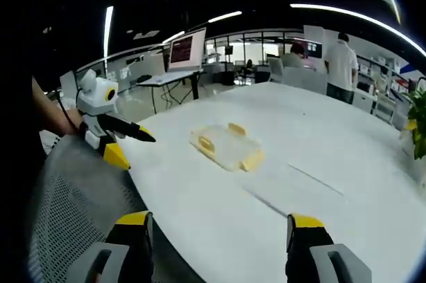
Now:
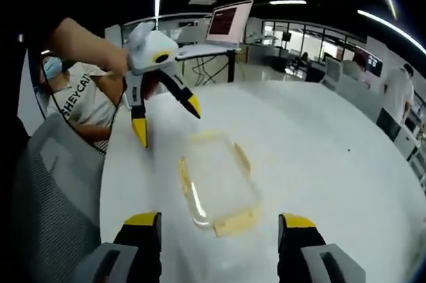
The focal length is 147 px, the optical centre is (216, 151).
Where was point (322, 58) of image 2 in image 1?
[265, 60]
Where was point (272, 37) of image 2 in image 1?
[215, 54]
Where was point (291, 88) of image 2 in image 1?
[247, 91]
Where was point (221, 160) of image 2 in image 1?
[222, 138]
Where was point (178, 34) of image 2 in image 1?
[126, 72]
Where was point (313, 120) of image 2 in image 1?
[271, 105]
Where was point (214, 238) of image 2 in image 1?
[243, 173]
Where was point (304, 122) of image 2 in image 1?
[265, 108]
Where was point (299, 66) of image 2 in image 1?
[246, 74]
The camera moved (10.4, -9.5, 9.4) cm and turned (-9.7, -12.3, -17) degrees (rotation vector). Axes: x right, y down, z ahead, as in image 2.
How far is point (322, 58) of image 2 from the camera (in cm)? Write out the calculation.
Match in image 1: (265, 60)
Lens distortion: too large to triangulate
Depth ≈ 299.4 cm
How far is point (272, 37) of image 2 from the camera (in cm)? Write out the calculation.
Match in image 1: (215, 54)
Lens distortion: too large to triangulate
Depth ≈ 365.0 cm
